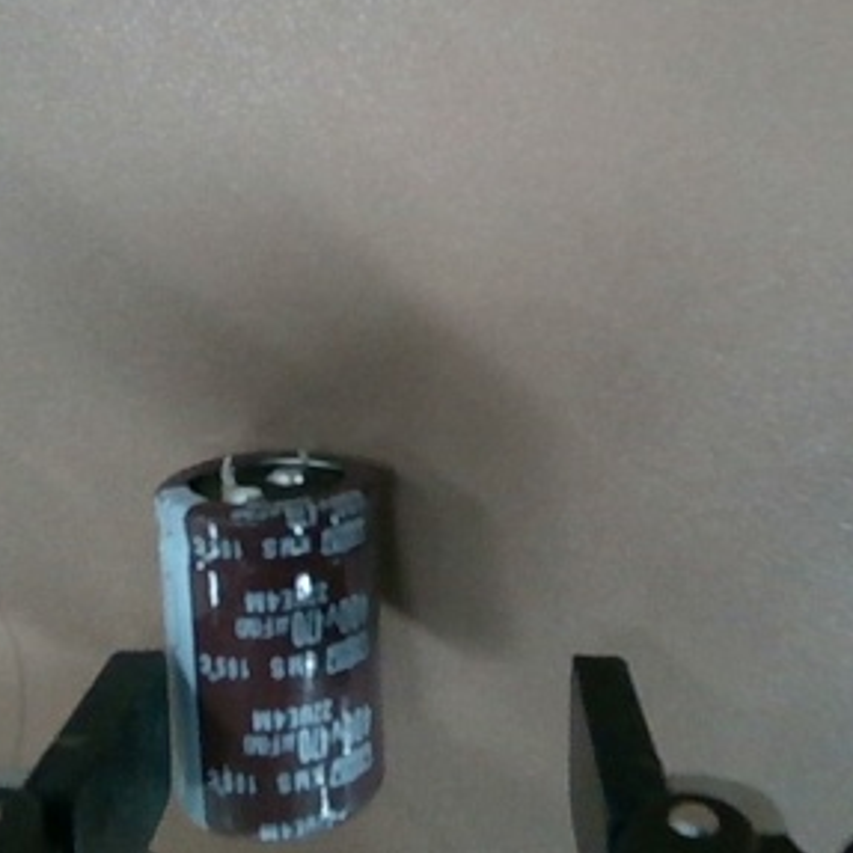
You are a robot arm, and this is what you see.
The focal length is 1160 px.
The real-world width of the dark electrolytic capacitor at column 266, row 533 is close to 2.7 centimetres.
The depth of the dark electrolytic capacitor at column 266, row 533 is 14.5 centimetres.
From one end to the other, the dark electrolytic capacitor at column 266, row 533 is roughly 5.1 centimetres.
